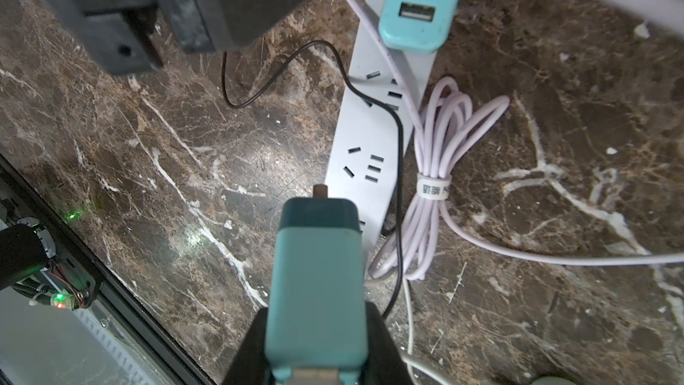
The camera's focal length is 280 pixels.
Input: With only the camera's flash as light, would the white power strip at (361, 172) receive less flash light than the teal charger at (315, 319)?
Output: yes
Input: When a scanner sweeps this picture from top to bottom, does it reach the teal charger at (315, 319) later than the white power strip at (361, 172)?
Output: yes
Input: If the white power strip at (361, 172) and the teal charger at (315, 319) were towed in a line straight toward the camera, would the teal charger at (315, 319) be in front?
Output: yes
